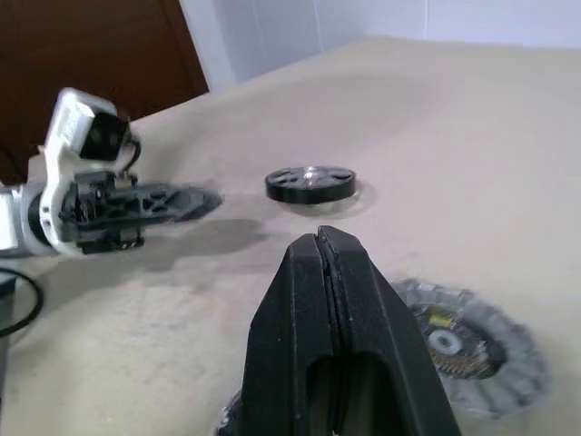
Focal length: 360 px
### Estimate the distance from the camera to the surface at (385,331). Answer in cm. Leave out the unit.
6.1

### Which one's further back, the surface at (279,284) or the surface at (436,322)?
surface at (436,322)

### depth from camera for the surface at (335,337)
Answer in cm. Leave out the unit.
6.1

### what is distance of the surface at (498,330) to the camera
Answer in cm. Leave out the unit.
17.2

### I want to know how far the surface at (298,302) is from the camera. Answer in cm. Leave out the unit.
6.5

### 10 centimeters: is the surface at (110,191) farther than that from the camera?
Yes.

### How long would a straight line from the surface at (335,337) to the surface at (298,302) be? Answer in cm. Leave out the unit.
0.9

